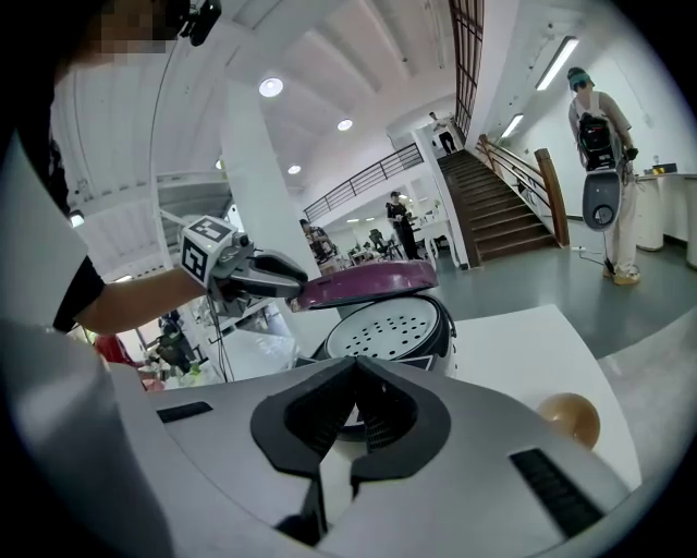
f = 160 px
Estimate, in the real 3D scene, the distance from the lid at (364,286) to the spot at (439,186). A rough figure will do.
93 in
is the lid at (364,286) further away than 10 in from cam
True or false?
false
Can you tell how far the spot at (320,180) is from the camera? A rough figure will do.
269 in
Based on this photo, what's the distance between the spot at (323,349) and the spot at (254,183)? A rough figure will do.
36 in
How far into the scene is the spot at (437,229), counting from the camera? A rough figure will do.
89 in
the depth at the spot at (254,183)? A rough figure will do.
29 in
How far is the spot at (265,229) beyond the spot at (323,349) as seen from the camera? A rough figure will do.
18 in
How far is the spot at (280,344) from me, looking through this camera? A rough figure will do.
48 in
